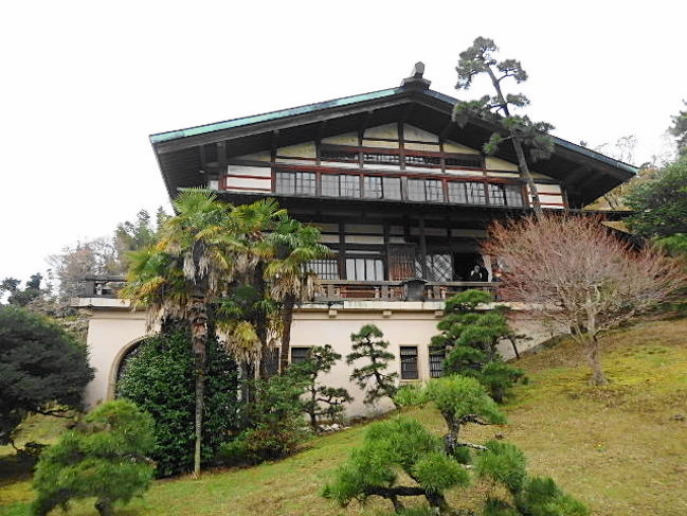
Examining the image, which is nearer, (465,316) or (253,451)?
(253,451)

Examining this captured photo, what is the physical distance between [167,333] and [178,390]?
59.4 inches

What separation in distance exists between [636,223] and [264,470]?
16828mm

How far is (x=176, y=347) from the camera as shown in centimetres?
1185

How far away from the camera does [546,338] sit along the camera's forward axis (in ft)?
58.3

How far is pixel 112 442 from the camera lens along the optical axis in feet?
25.5

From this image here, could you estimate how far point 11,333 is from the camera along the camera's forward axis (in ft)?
41.1

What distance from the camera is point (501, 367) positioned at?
40.8 ft

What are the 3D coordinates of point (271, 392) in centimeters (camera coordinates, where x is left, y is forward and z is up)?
(156, 1122, -292)

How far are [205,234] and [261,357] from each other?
10.4 feet

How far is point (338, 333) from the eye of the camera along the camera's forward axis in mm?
16235

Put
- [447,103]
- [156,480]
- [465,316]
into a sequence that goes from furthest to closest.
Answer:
1. [447,103]
2. [465,316]
3. [156,480]

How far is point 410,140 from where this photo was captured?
71.0 feet

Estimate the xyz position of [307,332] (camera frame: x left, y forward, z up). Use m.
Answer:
(1.12, 16.10, -2.31)

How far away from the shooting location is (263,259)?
12.7 metres

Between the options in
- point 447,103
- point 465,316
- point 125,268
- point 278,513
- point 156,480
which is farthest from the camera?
point 125,268

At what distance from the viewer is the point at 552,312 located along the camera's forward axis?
14838 millimetres

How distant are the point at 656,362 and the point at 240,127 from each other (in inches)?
584

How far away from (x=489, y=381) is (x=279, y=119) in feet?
39.3

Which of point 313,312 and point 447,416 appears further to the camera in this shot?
point 313,312

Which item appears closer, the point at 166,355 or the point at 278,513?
the point at 278,513

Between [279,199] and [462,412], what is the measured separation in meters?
13.8

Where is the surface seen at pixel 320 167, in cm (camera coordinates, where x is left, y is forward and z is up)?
(91, 2016, 351)
